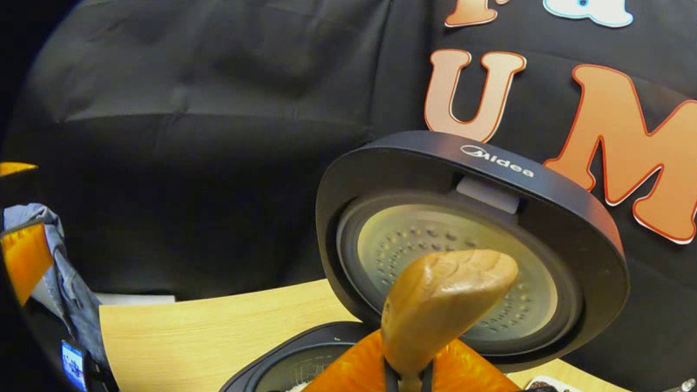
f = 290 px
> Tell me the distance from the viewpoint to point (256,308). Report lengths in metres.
Approximately 0.447 m
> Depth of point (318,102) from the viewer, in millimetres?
Approximately 861 mm
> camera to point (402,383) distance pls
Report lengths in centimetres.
Approximately 8.4 cm
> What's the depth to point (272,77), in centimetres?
Approximately 77.5 cm
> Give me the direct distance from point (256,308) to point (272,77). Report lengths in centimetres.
Approximately 71.9 cm
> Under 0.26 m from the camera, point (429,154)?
Yes
